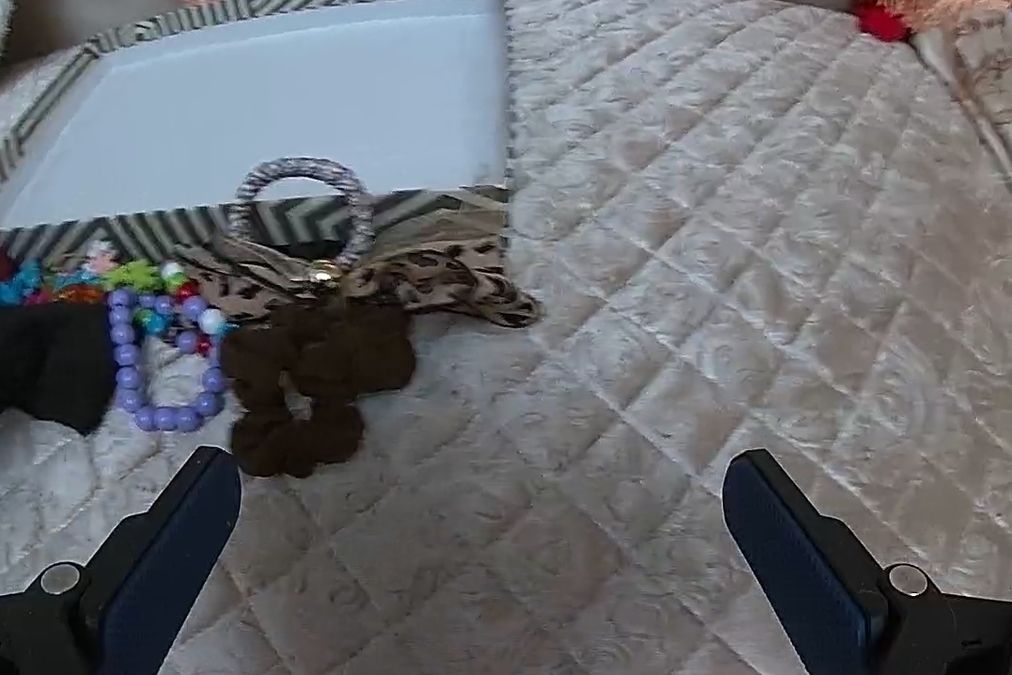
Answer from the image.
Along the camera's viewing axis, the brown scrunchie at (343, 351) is 7 in out.
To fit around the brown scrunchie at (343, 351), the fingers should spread 2 in.
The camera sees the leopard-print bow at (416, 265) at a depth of 8 in.
